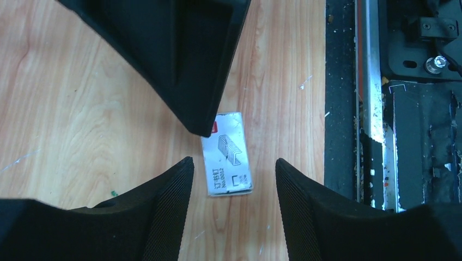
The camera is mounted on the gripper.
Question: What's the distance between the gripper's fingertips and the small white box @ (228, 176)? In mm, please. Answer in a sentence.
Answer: The separation between the fingertips and the small white box @ (228, 176) measures 16 mm.

